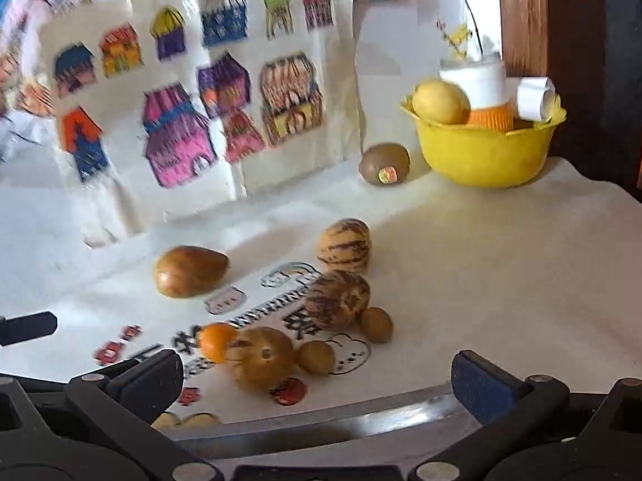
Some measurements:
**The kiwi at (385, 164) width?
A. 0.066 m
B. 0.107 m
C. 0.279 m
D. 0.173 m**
A.

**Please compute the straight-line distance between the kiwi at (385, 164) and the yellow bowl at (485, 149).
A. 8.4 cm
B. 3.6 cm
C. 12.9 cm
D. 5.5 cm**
C.

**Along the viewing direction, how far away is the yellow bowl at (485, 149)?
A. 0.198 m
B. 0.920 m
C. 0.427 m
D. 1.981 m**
C.

